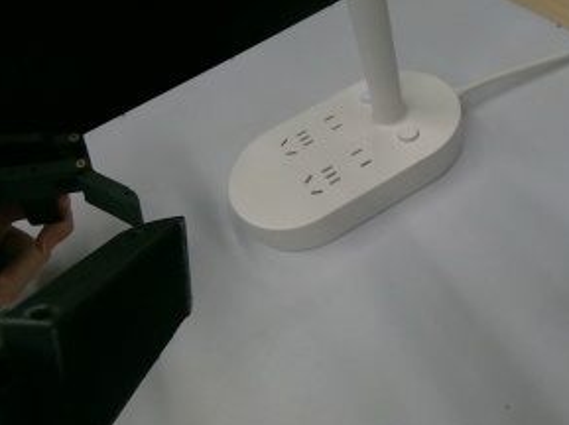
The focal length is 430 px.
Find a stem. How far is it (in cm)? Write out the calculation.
Pixel: (377, 42)
Edges: (358, 45), (392, 37)
Apparent size = sqrt((392 - 358)^2 + (45 - 37)^2) = 35 px
Actual size ≈ 2.1 cm
Distance = focal length * actual size / apparent size = 430 * 2.1 / 35 = 25.8 cm
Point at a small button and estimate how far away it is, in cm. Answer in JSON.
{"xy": [408, 132], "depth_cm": 29.7}
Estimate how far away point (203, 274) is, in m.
0.308
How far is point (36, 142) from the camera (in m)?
0.254
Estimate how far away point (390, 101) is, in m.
0.292
